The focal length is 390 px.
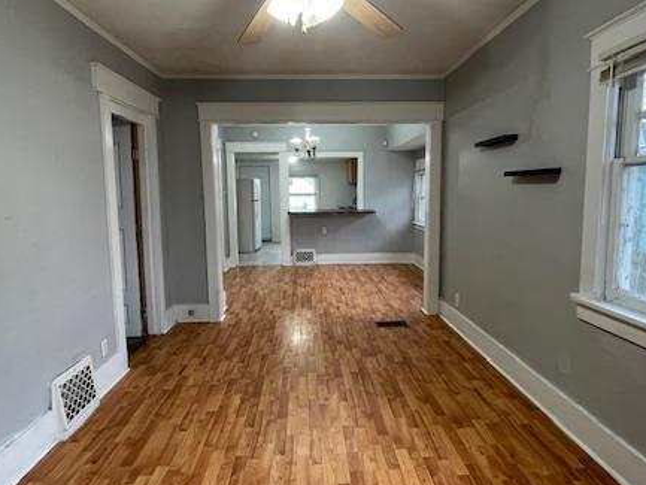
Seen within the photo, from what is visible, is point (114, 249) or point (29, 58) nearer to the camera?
point (29, 58)

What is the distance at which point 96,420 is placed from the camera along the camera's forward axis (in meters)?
2.34

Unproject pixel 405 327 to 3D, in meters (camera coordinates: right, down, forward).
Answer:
(0.81, 0.84, 3.83)

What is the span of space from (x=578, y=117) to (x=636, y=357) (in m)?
1.19

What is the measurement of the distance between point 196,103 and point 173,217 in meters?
1.16

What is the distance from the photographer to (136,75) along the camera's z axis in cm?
325

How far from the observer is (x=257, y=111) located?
381 centimetres

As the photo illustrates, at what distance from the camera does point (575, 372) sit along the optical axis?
6.73 feet

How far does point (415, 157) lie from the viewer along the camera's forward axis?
712 centimetres

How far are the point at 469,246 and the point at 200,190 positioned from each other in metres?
2.66

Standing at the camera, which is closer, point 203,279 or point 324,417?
point 324,417

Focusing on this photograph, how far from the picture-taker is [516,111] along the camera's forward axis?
2570 millimetres

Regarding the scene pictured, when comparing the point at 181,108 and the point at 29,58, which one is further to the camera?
the point at 181,108

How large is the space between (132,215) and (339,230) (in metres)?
4.22

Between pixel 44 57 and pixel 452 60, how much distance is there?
9.95ft

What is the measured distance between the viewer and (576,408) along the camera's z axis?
79.9 inches

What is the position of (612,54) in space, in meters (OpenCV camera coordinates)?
(1.31, -0.85, 1.73)

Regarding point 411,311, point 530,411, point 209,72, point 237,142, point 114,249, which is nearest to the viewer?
point 530,411

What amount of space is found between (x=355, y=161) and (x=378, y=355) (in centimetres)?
574

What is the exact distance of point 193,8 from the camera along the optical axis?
2.38 meters

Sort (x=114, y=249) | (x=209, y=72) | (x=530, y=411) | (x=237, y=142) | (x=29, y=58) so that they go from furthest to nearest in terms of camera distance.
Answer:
(x=237, y=142) > (x=209, y=72) > (x=114, y=249) > (x=530, y=411) > (x=29, y=58)

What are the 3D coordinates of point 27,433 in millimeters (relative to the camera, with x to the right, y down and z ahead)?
(-1449, 936, 1924)

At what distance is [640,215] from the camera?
1.73m
